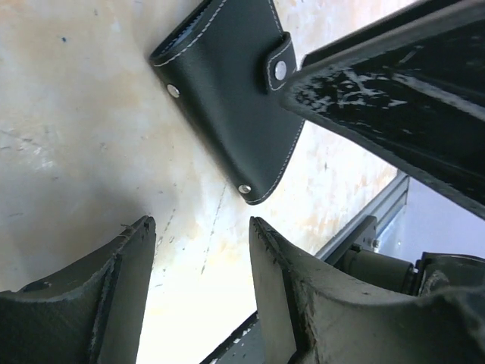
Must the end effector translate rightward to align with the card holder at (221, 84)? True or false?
true
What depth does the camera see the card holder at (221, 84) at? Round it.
~0.15 metres
